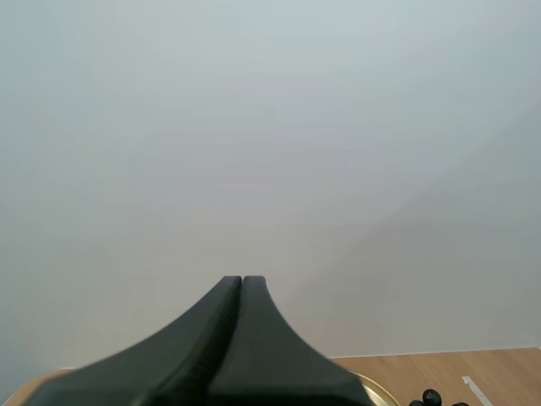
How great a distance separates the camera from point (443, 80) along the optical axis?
47.1 centimetres

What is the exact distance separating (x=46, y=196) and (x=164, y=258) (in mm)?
185

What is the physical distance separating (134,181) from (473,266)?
20.85 inches

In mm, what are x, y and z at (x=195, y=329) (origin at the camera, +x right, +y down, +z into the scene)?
(-17, 28, 77)

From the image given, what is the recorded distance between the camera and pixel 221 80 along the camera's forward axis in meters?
0.464

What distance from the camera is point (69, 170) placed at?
1.598 feet

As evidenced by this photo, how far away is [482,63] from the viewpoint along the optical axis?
467 mm

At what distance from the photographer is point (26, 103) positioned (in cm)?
46.3

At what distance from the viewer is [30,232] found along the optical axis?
50.7 centimetres

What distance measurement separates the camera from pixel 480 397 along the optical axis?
466 mm

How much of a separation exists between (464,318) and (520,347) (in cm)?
11.6

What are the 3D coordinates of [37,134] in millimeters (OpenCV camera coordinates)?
(-315, -92, 474)

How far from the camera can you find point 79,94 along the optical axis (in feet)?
1.516

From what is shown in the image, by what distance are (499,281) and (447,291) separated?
85 mm

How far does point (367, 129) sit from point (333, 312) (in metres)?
0.288

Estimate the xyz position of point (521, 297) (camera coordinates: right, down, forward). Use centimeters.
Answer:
(40.9, 15.4, 54.8)

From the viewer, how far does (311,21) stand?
0.449 meters

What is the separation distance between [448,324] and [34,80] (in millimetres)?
704
